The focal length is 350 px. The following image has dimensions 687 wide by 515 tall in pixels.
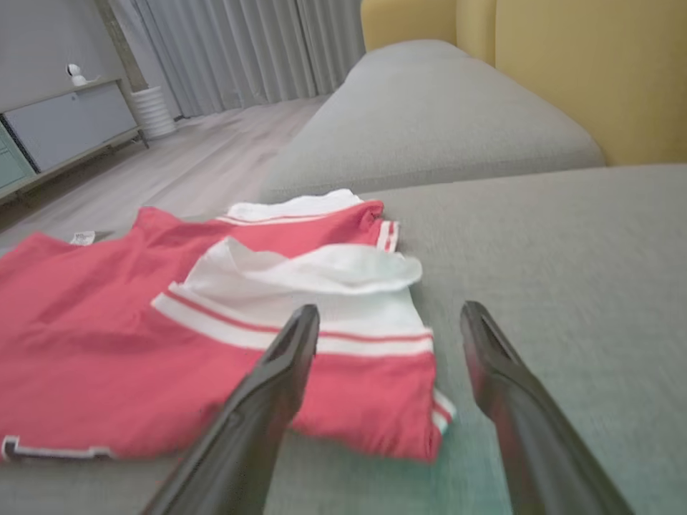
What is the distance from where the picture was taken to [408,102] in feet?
2.412

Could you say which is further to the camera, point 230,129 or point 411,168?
point 230,129

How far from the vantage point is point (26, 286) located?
12.11 inches

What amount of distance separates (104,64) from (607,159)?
3560mm

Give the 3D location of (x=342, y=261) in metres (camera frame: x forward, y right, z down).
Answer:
(0.207, 0.000, 0.002)

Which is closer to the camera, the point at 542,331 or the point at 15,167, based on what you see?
the point at 542,331

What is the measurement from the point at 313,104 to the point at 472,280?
10.463 feet

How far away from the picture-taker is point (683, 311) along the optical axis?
0.157 metres

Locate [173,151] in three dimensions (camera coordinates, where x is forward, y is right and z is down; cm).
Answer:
(257.3, -113.6, -70.6)

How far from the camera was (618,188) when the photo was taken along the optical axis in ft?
0.913

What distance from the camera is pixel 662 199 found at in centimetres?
24.9

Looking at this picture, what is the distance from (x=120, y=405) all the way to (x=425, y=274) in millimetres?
176

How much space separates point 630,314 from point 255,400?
0.188m

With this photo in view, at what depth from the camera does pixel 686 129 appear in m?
0.386

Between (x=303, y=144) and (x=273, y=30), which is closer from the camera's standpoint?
(x=303, y=144)

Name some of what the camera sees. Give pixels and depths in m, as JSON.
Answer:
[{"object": "white sleeve", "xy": [328, 286], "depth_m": 0.199}]

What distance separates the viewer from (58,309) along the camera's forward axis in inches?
10.62

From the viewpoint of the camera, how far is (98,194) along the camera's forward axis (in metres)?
2.056
